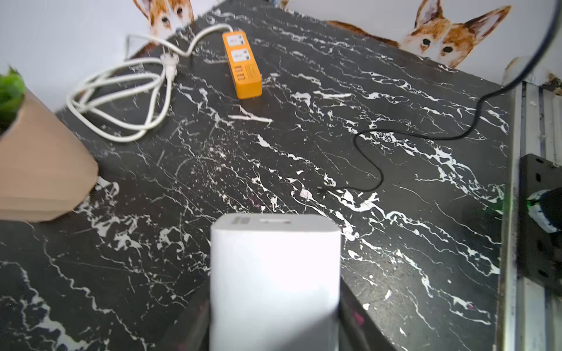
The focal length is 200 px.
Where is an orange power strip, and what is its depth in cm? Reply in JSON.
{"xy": [246, 77], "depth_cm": 35.8}
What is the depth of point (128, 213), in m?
0.271
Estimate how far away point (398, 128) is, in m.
0.347
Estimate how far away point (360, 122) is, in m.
0.352
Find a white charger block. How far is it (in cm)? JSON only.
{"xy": [282, 317], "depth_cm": 6.4}
